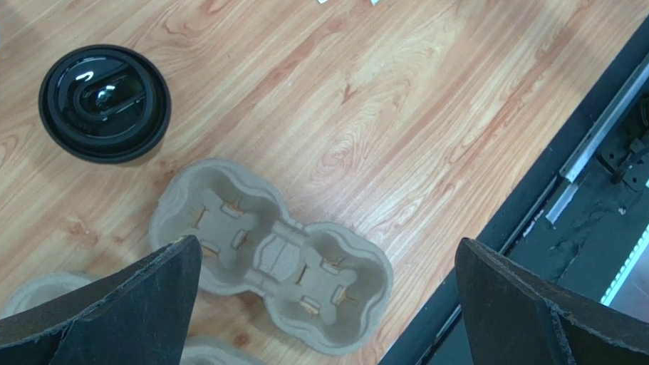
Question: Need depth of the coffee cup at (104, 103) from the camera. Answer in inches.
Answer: 12.9 in

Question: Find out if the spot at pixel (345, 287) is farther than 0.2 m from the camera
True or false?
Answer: true

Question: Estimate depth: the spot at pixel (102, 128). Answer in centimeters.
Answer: 32.5 cm

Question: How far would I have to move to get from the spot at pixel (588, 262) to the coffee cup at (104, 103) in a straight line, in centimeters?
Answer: 50.3 cm

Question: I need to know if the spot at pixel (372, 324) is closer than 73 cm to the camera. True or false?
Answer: true

